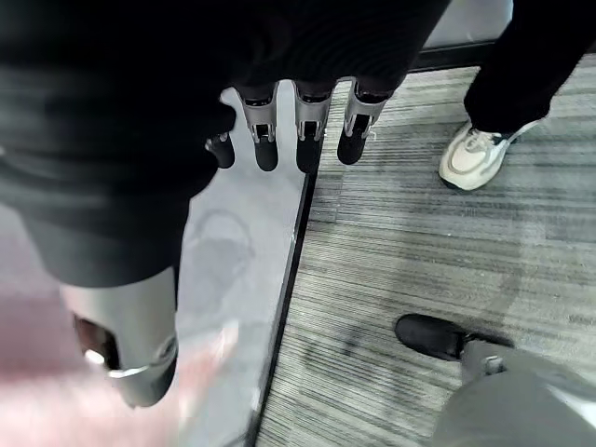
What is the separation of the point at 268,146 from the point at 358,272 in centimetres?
57.0

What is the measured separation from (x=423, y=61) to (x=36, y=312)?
0.806 m

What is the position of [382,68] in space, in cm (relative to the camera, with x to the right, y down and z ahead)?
(2.8, -4.8, 8.3)

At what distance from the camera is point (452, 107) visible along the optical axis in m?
0.673

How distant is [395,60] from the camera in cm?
8.1

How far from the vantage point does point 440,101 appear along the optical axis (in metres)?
0.688

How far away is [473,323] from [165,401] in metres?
0.553

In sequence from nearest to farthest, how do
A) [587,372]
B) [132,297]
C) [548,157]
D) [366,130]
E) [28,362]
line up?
1. [132,297]
2. [366,130]
3. [28,362]
4. [587,372]
5. [548,157]

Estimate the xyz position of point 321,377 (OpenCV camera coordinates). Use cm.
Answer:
(8.8, 32.3, 67.5)

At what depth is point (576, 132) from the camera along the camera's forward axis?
0.559 metres

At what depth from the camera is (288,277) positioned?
26.07 inches

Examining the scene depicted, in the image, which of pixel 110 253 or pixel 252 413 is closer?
pixel 110 253

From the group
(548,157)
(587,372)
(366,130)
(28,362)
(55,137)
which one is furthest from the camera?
(548,157)

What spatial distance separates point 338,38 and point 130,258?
6.9 centimetres

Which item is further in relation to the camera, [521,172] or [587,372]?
[521,172]

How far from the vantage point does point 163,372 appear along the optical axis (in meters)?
0.091

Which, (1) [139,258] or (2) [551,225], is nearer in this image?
(1) [139,258]

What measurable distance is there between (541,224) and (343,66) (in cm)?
66.7

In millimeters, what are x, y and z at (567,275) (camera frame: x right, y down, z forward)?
(503, 68, 517)

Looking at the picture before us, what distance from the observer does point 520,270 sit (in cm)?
55.0

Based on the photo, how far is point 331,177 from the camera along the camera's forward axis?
2.536 feet

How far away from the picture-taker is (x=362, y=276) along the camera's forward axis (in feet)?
2.234

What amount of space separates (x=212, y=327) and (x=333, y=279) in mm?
338
